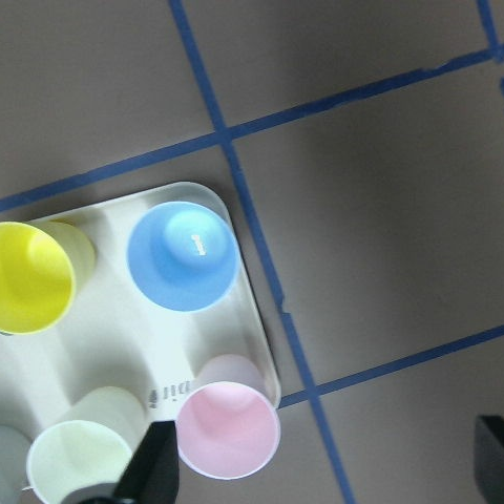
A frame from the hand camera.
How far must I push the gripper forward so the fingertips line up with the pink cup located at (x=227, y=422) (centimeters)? 21.6 cm
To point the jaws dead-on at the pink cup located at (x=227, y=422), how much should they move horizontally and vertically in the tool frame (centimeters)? 6.0 cm left; 10.2 cm down
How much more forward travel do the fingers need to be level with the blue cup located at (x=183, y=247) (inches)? 9.0 in
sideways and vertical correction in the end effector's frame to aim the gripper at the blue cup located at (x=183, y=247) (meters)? 0.095 m left; 0.037 m up
